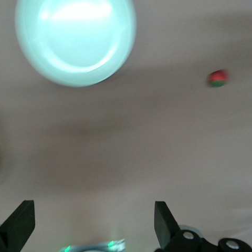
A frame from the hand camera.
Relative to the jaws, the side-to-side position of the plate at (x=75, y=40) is five centimetres left.
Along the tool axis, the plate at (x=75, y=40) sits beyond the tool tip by twenty-three centimetres.
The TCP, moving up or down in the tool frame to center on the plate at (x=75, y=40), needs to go twenty-one centimetres up.
